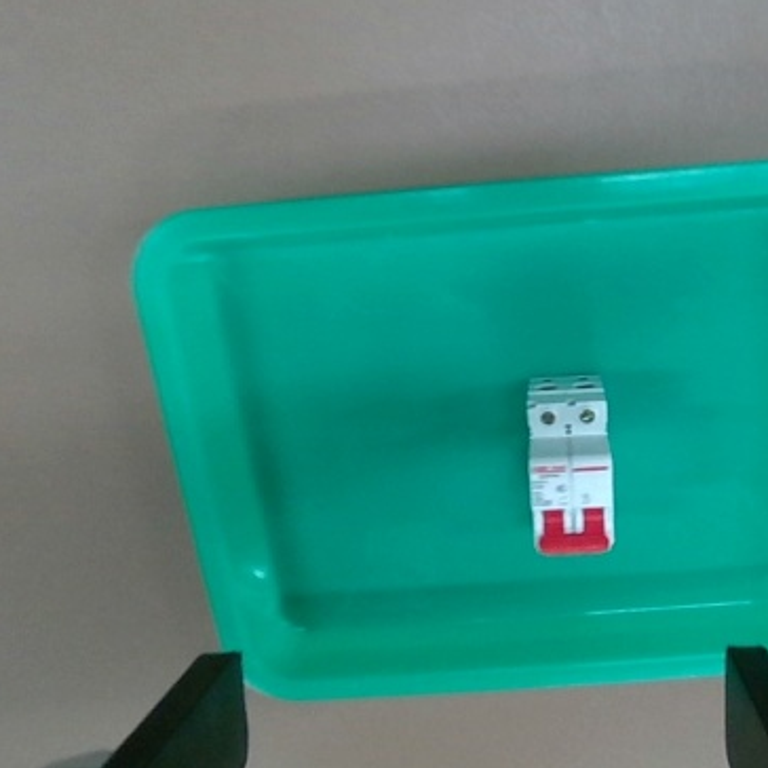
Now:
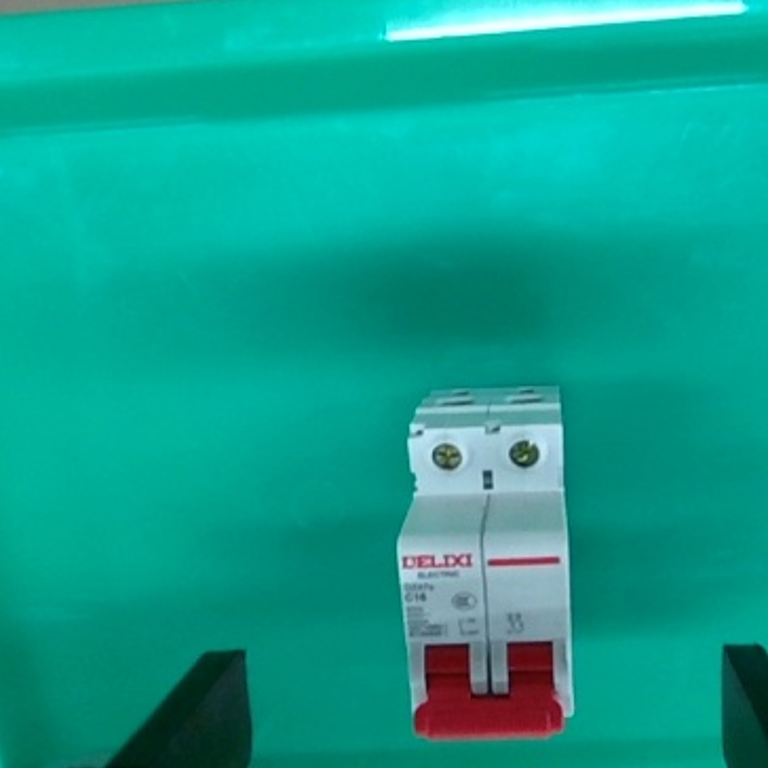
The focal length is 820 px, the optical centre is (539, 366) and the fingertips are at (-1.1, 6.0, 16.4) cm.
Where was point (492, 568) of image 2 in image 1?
[575, 472]
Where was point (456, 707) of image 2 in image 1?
[558, 539]
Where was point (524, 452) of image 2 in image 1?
[587, 415]
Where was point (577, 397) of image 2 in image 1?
[610, 380]
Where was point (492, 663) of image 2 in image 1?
[575, 518]
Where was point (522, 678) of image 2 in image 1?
[589, 524]
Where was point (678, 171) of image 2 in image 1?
[666, 259]
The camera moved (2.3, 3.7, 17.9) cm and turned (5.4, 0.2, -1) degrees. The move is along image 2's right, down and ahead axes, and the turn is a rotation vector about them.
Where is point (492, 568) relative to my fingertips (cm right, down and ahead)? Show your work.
In image 1: (575, 472)
Lens distortion: small
Corrected for the turn = (575, 472) rotated by (-5.4, -0.2, 1) degrees = (570, 552)
Shift in x = 570 − 492 = 78 px
Pixels from centre = 570 − 539 = 31 px
Depth = (focal length × move right − pixels from centre × move ahead) ÷ shift = (820 × 2.3 − 31 × 17.9) ÷ 78 = (1886 − 554.9) ÷ 78 = 1331.1 ÷ 78 = 17.1 cm
Right of the camera = (x − centre x) × depth ÷ focal length = (492 − 539) × 17.1 ÷ 820 = -1.0 cm
Down from the camera = (y − centre y) × depth ÷ focal length = (568 − 366) × 17.1 ÷ 820 = 4.2 cm
Offset = (right, down, depth) − fingertips = (-1.0, 4.2, 17.1) − (-1.1, 6.0, 16.4) = (0.1, -1.8, 0.7) cm
Between the fingers? maybe
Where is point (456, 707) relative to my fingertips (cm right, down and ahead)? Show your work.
In image 1: (558, 539)
Lens distortion: small
Corrected for the turn = (558, 539) rotated by (-5.4, -0.2, 1) degrees = (552, 622)
Shift in x = 552 − 456 = 96 px
Pixels from centre = 552 − 539 = 13 px
Depth = (focal length × move right − pixels from centre × move ahead) ÷ shift = (820 × 2.3 − 13 × 17.9) ÷ 96 = (1886 − 232.7) ÷ 96 = 1653.3 ÷ 96 = 17.2 cm
Right of the camera = (x − centre x) × depth ÷ focal length = (456 − 539) × 17.2 ÷ 820 = -1.7 cm
Down from the camera = (y − centre y) × depth ÷ focal length = (707 − 366) × 17.2 ÷ 820 = 7.2 cm
Offset = (right, down, depth) − fingertips = (-1.7, 7.2, 17.2) − (-1.1, 6.0, 16.4) = (-0.6, 1.2, 0.8) cm
Between the fingers? maybe
